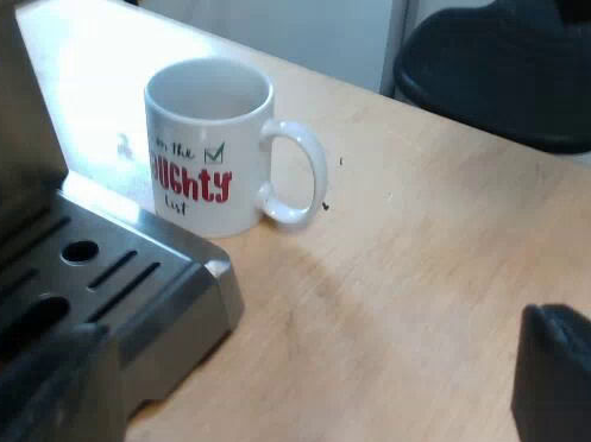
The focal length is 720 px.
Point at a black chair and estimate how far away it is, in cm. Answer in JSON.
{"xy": [514, 71], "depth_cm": 105.6}
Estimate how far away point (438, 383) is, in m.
0.40
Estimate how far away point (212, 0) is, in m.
1.53
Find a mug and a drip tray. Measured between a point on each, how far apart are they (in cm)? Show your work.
Mug: pixel (211, 147), depth ≈ 42.7 cm
Drip tray: pixel (86, 273), depth ≈ 36.6 cm
Difference in the image plane ≈ 8.9 cm
Depth difference = 42.7 − 36.6 = 6.1 cm
Total distance = √(difference in the image plane² + depth difference²) = √(8.9² + 6.1²) = 10.8 cm
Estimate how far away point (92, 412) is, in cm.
10.3
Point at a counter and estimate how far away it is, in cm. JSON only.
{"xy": [419, 297], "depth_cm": 45.1}
